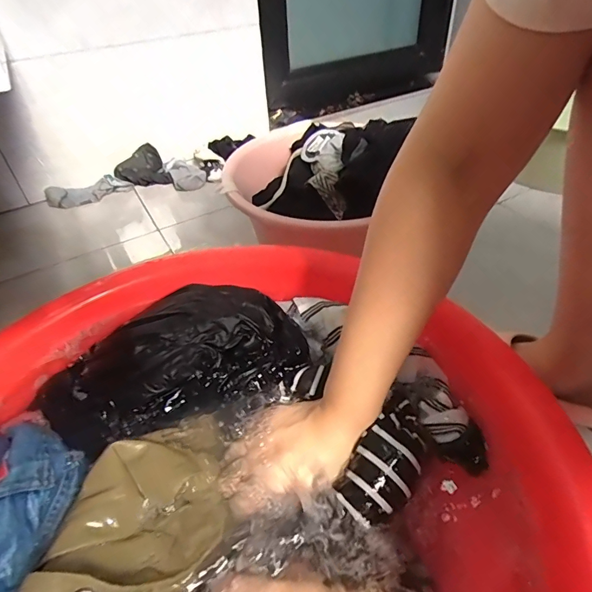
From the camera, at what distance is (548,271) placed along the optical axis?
93.1 cm

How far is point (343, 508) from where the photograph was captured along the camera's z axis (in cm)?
29.6

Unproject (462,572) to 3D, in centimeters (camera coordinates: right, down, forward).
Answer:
(11.7, 19.3, 28.8)

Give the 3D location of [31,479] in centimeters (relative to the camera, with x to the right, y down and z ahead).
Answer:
(-19.2, 13.3, 30.0)

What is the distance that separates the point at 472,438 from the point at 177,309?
0.924ft

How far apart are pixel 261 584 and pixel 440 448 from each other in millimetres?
169

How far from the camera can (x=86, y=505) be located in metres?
0.29

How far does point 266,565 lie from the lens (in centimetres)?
27.5

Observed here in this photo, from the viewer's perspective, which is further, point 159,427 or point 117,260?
point 117,260

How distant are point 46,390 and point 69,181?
2.339 ft

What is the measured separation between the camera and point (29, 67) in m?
0.72

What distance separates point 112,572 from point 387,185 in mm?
317

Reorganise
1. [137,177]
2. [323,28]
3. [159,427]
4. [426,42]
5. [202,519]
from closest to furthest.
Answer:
[202,519] → [159,427] → [137,177] → [323,28] → [426,42]

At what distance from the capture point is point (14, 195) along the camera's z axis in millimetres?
817

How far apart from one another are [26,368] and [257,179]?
0.48m

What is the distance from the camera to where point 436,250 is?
28.6 cm

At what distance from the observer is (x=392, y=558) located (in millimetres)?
279

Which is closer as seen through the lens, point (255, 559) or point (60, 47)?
point (255, 559)

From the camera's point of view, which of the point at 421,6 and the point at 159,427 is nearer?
the point at 159,427

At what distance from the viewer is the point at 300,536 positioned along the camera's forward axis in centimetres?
28.9

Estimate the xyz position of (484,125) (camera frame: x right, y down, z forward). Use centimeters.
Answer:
(11.5, -10.3, 25.1)

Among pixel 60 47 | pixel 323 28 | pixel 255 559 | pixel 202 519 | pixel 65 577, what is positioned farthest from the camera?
pixel 323 28

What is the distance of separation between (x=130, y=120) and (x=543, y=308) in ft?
3.73
